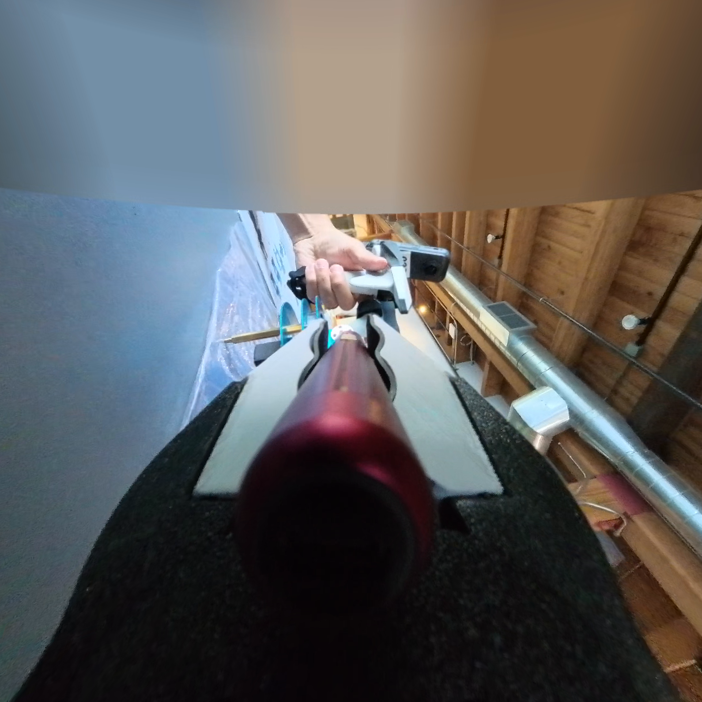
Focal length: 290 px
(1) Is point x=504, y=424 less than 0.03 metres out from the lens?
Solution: nope
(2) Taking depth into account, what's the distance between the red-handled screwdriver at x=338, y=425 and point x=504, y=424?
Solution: 5.3 centimetres
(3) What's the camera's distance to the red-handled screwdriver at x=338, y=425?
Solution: 4.7 centimetres
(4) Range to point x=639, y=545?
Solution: 226.3 centimetres
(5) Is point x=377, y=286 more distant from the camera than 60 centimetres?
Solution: nope
